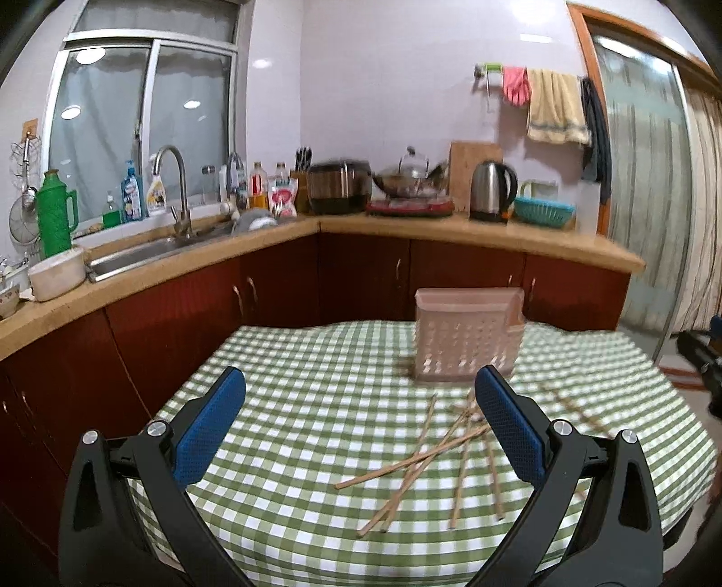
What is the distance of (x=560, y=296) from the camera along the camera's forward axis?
67.5cm

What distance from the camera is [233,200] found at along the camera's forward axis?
1.141 metres

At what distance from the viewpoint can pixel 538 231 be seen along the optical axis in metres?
0.803

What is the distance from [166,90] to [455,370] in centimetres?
170.3

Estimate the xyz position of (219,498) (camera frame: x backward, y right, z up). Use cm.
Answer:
(-22.6, -16.6, -24.2)

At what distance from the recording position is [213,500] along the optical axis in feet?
0.727

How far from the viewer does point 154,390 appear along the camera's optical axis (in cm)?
51.9

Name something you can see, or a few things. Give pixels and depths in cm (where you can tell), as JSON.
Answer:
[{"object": "sink", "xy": [149, 253]}, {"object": "kitchen counter", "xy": [451, 230], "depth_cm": 77.6}, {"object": "green checked tablecloth", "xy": [316, 406], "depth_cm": 39.8}]

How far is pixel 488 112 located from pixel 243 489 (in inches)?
59.98

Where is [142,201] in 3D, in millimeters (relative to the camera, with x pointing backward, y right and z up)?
(-845, -909, 376)

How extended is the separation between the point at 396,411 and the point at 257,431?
204 millimetres

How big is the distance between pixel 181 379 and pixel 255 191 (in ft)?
2.965

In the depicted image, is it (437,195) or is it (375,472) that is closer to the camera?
(375,472)

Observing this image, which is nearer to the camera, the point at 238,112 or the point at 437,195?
the point at 437,195

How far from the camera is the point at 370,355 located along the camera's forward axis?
52.7 cm

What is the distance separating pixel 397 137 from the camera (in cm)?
128.8

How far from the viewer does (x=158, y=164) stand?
68.0 centimetres

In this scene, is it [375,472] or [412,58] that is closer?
[375,472]
